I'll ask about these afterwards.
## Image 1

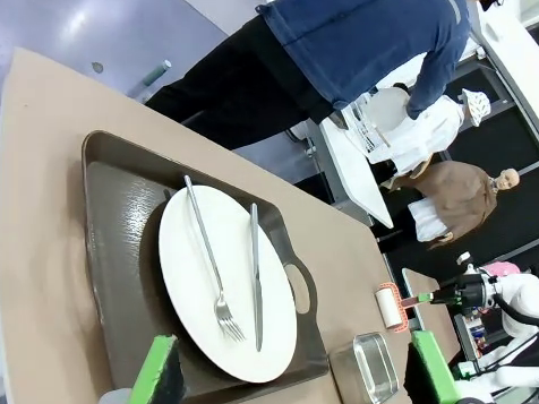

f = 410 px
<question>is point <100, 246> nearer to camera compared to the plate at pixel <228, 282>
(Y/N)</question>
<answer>Y</answer>
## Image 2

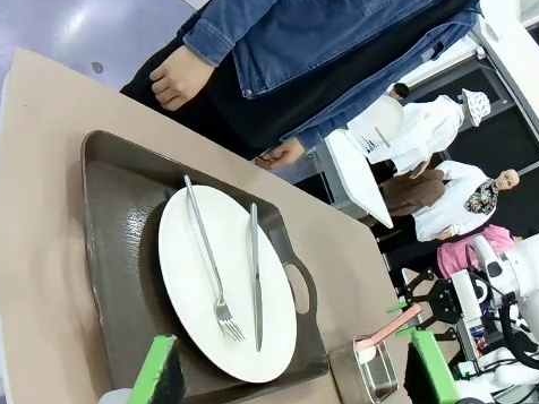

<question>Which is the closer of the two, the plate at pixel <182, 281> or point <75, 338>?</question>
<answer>Point <75, 338></answer>
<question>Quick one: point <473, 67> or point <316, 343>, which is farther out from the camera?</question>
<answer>Point <473, 67></answer>
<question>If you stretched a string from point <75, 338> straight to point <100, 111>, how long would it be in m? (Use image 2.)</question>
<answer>0.268 m</answer>
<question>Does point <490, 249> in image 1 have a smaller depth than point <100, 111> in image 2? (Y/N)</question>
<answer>N</answer>
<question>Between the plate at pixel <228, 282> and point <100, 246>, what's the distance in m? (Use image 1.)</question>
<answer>0.177 m</answer>
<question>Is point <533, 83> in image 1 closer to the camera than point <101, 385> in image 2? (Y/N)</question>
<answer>N</answer>
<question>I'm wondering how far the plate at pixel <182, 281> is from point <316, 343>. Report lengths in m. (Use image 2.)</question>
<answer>0.276 m</answer>
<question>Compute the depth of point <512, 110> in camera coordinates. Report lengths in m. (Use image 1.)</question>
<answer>3.949 m</answer>
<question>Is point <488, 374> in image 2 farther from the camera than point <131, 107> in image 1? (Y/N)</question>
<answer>Y</answer>
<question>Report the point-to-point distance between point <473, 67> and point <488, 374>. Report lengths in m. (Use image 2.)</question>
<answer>3.555 m</answer>
